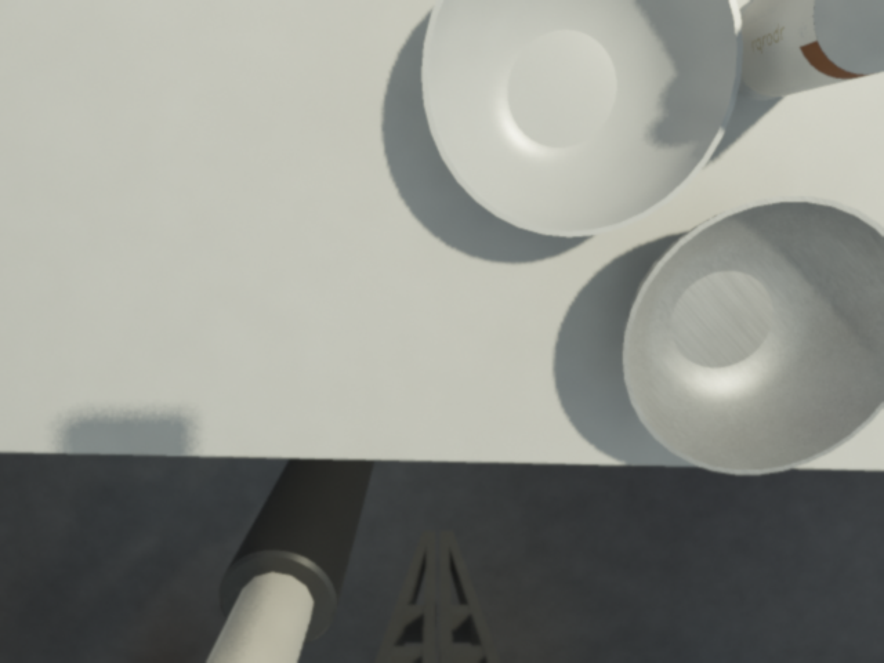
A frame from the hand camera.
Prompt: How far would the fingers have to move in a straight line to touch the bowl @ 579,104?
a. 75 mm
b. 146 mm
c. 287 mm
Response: c

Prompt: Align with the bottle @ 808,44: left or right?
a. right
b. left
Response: a

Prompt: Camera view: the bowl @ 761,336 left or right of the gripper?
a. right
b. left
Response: a

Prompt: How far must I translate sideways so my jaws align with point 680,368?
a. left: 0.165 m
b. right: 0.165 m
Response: b

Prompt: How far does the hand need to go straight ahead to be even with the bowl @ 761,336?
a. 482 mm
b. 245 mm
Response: b

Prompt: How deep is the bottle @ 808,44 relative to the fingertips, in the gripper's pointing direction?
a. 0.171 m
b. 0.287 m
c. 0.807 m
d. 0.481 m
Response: a

